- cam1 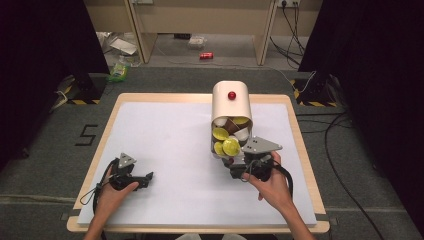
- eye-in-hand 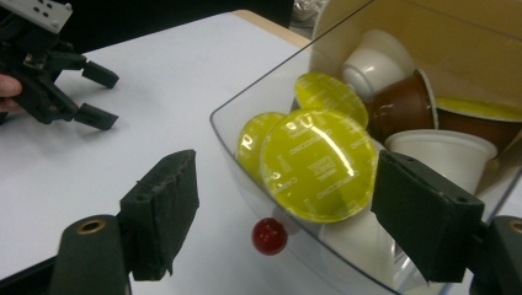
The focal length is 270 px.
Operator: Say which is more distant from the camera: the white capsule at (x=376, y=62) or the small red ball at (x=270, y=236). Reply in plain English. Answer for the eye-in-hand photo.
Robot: The white capsule is deeper.
